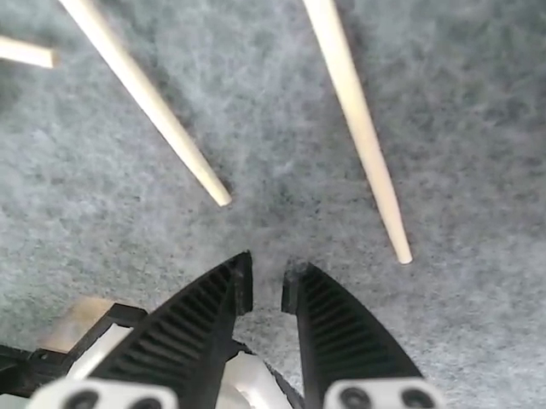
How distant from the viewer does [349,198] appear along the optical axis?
0.112m

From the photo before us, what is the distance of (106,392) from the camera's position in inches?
2.78

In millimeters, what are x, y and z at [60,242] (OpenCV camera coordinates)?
(-80, 13, 139)

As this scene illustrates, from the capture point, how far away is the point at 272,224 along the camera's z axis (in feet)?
0.397

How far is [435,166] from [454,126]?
0.012 metres

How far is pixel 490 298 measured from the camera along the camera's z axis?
12.8 centimetres

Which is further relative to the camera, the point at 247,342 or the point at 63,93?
the point at 247,342

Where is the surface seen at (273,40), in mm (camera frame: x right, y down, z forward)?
(-2, -38, 90)

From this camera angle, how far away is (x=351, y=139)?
0.102 m

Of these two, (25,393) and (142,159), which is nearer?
(142,159)

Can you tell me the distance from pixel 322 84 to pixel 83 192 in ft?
0.274

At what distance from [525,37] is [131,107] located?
96 mm

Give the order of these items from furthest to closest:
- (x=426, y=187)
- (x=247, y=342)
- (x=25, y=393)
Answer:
(x=25, y=393) → (x=247, y=342) → (x=426, y=187)

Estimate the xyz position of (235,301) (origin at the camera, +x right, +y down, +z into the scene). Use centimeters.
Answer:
(-1.4, 2.9, 11.5)

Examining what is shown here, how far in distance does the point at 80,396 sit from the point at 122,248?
0.239ft

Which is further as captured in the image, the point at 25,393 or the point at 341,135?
the point at 25,393

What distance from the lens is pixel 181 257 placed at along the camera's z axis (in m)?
0.136

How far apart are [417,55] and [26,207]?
130 millimetres

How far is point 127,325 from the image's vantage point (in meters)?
0.158

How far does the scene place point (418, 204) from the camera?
0.363 ft

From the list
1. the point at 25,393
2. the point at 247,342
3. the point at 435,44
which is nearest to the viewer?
the point at 435,44

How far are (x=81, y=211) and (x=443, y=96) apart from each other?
0.115 metres

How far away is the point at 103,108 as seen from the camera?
0.106 metres
